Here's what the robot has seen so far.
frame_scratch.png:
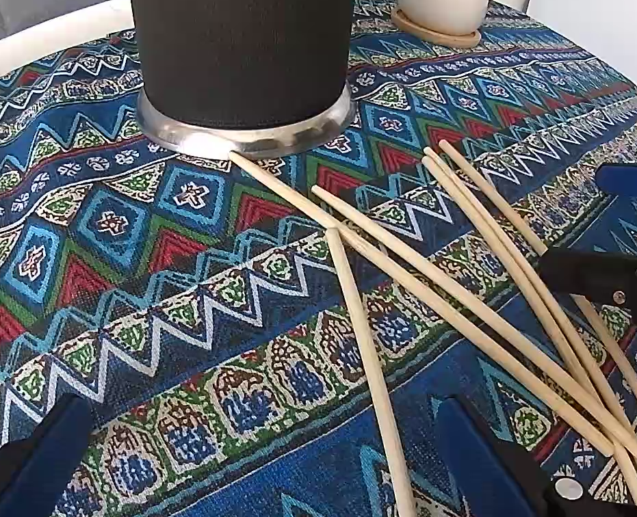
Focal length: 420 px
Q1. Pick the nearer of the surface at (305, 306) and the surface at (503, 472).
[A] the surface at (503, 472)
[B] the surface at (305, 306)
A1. [A] the surface at (503, 472)

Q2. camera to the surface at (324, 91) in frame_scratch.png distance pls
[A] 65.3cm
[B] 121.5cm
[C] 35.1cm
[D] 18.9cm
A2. [D] 18.9cm

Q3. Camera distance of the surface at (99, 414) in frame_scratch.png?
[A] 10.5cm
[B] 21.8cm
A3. [A] 10.5cm

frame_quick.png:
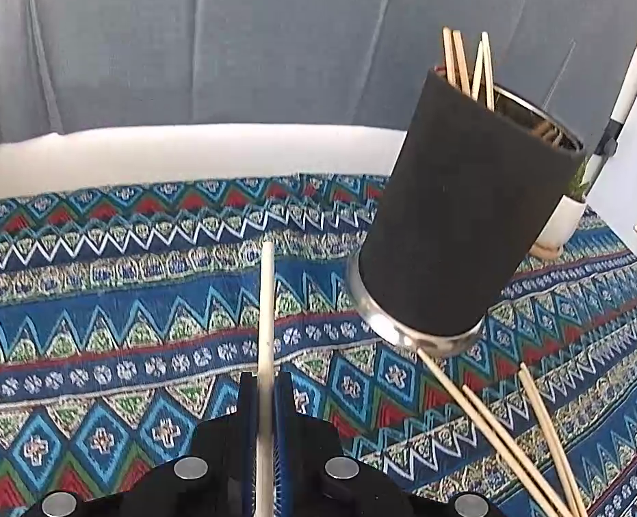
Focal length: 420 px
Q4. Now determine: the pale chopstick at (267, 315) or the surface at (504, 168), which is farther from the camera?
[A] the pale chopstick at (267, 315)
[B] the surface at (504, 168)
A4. [B] the surface at (504, 168)

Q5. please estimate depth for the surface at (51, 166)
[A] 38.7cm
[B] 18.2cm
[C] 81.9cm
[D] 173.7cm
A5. [A] 38.7cm

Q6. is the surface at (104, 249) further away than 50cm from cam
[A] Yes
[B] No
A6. [B] No

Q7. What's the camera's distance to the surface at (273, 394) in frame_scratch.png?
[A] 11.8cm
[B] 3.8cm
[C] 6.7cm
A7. [A] 11.8cm

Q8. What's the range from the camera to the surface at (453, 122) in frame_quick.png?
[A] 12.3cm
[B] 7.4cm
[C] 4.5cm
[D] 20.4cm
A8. [D] 20.4cm

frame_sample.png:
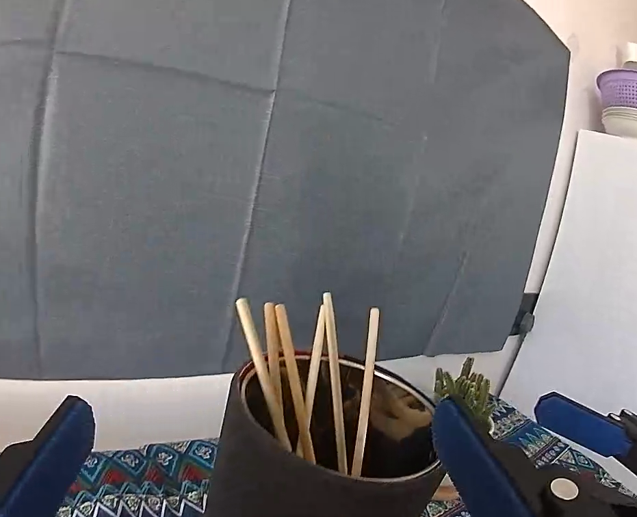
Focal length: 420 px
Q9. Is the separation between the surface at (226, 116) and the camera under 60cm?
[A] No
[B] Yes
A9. [B] Yes

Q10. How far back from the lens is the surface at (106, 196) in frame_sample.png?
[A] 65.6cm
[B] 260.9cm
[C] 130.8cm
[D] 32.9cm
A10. [D] 32.9cm

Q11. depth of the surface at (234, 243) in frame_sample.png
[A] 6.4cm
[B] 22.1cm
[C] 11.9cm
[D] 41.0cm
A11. [D] 41.0cm

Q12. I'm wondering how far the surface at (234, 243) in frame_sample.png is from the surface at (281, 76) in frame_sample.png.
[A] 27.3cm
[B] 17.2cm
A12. [B] 17.2cm

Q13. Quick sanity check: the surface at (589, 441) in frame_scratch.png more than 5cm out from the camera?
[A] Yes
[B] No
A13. [A] Yes

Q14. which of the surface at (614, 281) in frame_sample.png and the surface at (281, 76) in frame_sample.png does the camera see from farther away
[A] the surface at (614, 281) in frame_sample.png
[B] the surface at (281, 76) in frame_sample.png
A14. [A] the surface at (614, 281) in frame_sample.png

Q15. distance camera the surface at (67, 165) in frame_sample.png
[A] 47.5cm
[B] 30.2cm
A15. [B] 30.2cm

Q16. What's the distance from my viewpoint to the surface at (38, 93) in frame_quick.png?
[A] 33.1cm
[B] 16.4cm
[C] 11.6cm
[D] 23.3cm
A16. [A] 33.1cm

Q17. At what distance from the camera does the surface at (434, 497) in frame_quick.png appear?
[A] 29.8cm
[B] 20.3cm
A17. [B] 20.3cm

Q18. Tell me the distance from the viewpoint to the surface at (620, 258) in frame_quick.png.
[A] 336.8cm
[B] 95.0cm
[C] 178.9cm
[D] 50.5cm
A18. [D] 50.5cm

